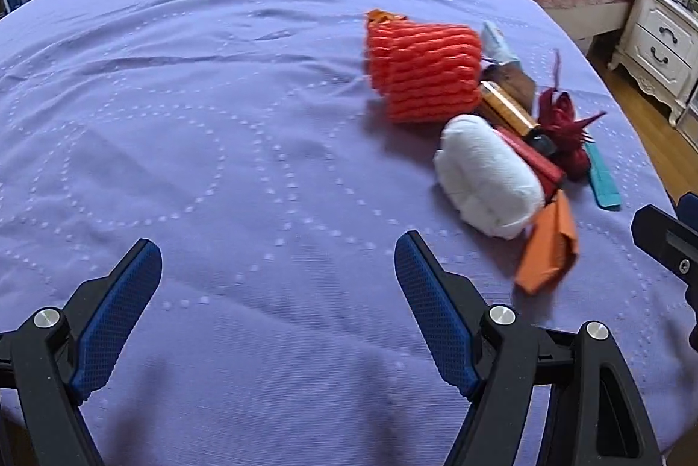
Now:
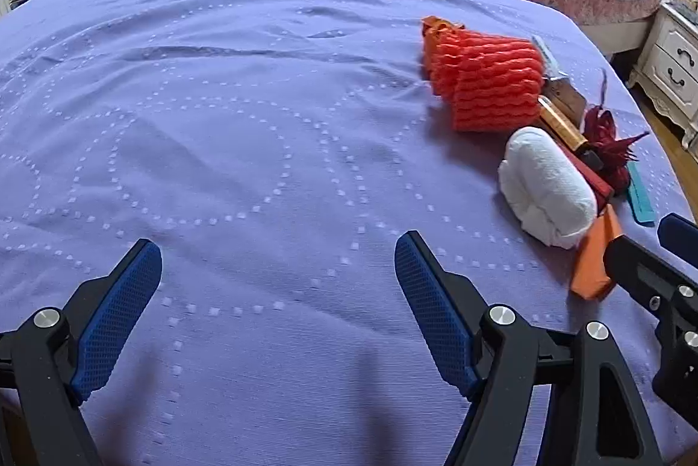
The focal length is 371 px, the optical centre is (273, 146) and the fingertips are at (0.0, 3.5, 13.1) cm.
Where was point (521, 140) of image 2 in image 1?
[454, 128]
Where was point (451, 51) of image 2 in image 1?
[383, 43]
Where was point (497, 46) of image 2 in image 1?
[430, 34]
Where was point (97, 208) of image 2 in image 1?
[50, 214]
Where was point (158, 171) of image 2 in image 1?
[103, 178]
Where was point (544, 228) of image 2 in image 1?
[484, 218]
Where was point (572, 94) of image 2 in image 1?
[521, 77]
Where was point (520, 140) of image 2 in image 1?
[453, 128]
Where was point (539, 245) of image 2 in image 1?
[480, 236]
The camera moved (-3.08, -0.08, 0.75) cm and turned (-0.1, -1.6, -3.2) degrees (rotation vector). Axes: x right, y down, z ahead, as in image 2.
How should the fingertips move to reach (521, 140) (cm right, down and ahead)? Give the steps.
In image 1: (454, 128)
Lens distortion: too large to triangulate
Estimated depth ≈ 15.3 cm
Right of the camera ≈ 12.2 cm
Down from the camera ≈ -0.3 cm
Offset = (right, down, depth) - fingertips = (12.2, -0.3, 15.3) - (0.0, 3.5, 13.1) = (12.2, -3.8, 2.2) cm
Between the fingers? no
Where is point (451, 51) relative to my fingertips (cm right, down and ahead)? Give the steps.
In image 1: (383, 43)
Lens distortion: too large to triangulate
Estimated depth ≈ 18.8 cm
Right of the camera ≈ 10.1 cm
Down from the camera ≈ -5.4 cm
Offset = (right, down, depth) - fingertips = (10.1, -5.4, 18.8) - (0.0, 3.5, 13.1) = (10.1, -8.9, 5.7) cm
Between the fingers? no
